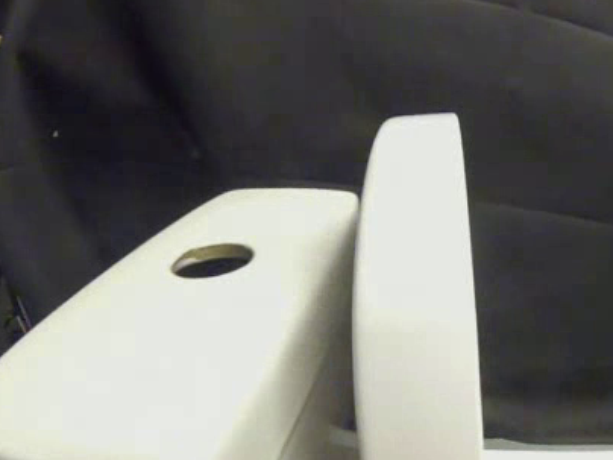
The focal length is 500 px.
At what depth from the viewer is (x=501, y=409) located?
90.9 cm

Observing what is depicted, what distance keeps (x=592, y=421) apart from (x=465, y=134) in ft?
2.546

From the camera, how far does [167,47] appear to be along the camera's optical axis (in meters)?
0.743

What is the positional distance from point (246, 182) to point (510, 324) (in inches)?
21.64

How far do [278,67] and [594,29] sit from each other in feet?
1.616

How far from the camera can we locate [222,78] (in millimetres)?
750

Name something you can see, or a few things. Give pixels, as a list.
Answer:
- lid (414, 327)
- tank (155, 386)

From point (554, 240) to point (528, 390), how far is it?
0.385m

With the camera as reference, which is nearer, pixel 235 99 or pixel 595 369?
pixel 235 99

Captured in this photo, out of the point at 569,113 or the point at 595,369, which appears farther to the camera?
the point at 595,369

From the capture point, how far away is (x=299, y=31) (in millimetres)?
714

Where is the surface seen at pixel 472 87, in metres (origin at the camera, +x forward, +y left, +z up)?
(0.705, -0.232, 0.257)

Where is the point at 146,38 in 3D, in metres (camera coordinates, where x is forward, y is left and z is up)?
(0.744, 0.296, 0.365)

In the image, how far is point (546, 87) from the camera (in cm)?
68.5

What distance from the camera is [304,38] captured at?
2.353 ft

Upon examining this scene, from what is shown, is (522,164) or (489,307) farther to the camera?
(489,307)

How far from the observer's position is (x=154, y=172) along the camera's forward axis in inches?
32.36

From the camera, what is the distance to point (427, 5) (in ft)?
2.220
